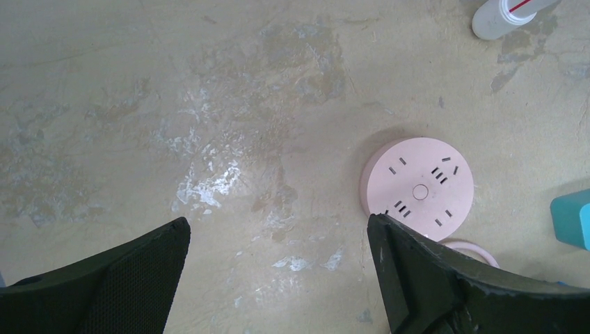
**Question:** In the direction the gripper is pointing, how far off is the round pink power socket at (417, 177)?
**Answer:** 9 centimetres

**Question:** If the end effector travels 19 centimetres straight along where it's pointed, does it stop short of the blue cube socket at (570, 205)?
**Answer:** no

